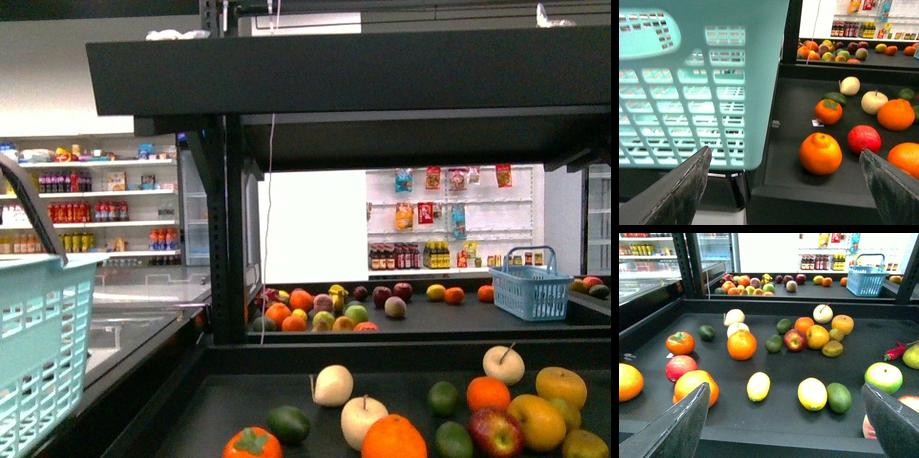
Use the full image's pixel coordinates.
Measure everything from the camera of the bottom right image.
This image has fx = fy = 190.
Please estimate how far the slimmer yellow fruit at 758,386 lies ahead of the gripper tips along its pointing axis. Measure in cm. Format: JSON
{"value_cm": 28.9}
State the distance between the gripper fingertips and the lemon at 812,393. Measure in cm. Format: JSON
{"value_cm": 36.1}
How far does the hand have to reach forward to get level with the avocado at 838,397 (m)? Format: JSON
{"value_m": 0.246}
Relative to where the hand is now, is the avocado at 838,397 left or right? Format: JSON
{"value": "right"}
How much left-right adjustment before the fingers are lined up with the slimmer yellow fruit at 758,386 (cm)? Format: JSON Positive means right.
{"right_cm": -3.6}
